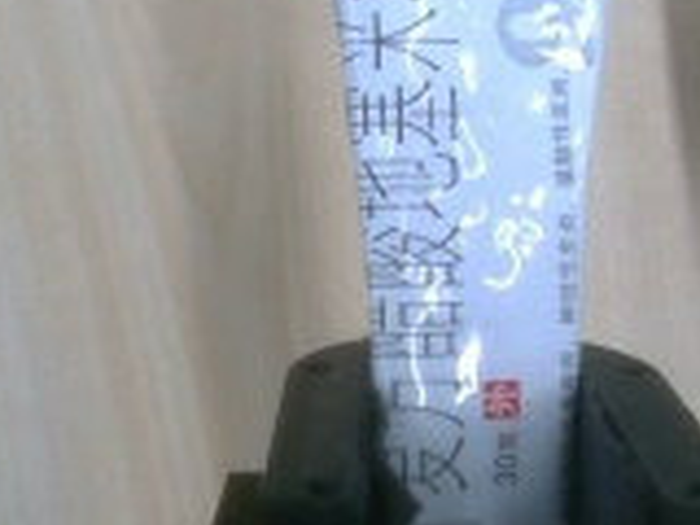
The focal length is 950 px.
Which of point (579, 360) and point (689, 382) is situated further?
point (689, 382)

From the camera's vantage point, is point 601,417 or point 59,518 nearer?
point 601,417

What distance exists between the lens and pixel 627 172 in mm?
197

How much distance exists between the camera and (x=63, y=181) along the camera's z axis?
0.198 metres

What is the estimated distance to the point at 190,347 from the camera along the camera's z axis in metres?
0.199

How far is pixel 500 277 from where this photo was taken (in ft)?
0.288

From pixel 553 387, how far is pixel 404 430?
0.048 ft

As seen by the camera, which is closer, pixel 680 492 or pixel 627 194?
pixel 680 492

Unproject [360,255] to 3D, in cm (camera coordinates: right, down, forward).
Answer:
(0.2, -0.1, 19.8)

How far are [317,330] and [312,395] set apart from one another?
0.106 m

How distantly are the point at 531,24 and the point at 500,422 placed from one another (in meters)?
0.036

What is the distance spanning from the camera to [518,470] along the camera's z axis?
9.0 cm

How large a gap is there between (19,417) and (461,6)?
151 mm

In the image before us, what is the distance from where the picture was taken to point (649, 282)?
19.8 cm

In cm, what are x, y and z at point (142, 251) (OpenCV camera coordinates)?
(-4.3, -0.2, 19.8)

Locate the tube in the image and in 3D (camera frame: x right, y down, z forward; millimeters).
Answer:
(465,269), at (11, 1, 88)

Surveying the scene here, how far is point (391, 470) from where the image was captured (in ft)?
0.294

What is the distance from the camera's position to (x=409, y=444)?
3.53 inches
